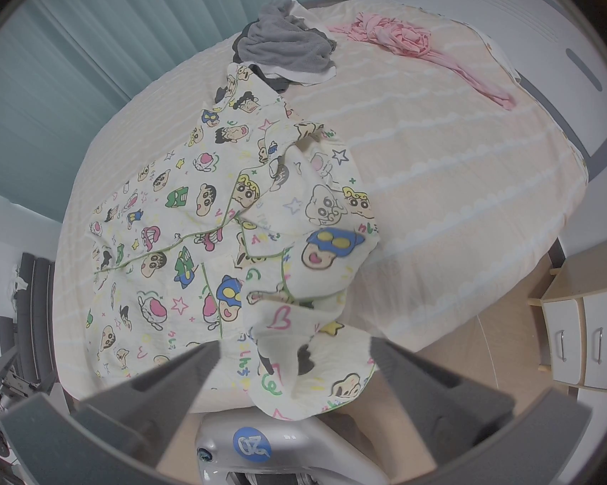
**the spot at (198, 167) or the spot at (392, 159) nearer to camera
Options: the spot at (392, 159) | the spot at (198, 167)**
the spot at (392, 159)

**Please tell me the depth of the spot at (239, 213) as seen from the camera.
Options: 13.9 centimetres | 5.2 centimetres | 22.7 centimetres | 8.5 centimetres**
22.7 centimetres

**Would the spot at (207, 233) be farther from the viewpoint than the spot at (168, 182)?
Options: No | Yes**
No

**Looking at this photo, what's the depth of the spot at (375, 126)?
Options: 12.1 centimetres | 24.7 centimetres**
24.7 centimetres

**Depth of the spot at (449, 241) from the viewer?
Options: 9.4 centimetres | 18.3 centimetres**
18.3 centimetres

